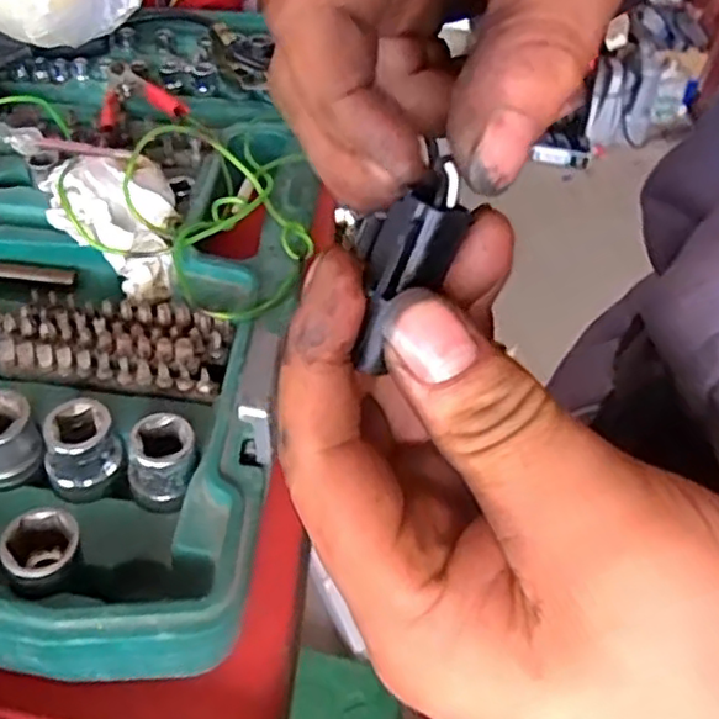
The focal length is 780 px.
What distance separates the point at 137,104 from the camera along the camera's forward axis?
0.46 metres

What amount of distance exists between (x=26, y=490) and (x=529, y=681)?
7.35 inches

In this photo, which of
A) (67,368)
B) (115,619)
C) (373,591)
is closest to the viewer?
(373,591)

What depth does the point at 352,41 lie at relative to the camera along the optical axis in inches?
6.43

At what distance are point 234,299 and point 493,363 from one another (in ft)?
0.57

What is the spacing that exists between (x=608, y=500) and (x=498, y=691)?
0.133ft

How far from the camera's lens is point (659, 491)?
161 mm

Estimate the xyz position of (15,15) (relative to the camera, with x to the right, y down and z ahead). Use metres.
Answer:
(-0.198, -0.199, 0.399)

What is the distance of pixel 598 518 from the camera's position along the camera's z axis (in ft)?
0.51

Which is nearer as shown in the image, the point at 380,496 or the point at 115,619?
the point at 380,496

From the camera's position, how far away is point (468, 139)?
0.554 feet

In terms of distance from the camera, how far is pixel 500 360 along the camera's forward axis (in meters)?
0.17

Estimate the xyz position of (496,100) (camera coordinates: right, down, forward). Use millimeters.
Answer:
(28, -56, 168)

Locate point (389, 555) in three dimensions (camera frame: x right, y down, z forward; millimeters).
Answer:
(4, 37, 164)

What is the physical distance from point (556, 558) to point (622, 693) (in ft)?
0.08

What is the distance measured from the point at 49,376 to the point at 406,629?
191mm

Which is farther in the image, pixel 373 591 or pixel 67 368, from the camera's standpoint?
pixel 67 368

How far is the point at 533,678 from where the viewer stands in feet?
0.52

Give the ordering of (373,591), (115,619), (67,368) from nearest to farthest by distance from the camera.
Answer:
1. (373,591)
2. (115,619)
3. (67,368)

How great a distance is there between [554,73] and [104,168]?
23.1 cm

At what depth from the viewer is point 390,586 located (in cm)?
16.3

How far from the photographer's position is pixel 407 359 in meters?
0.17
